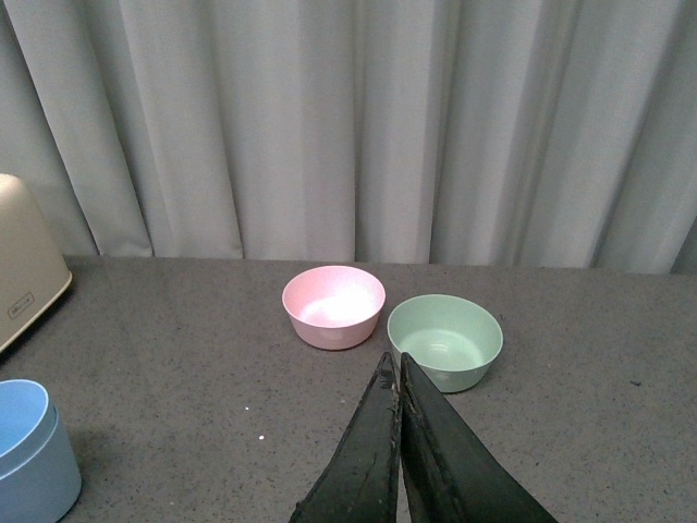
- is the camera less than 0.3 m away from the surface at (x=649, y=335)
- no
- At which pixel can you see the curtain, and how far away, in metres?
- (x=328, y=121), 0.539 m
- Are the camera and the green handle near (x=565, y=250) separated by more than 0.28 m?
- I don't see a green handle.
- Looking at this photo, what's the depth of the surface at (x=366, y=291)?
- I'd say 0.546 m.
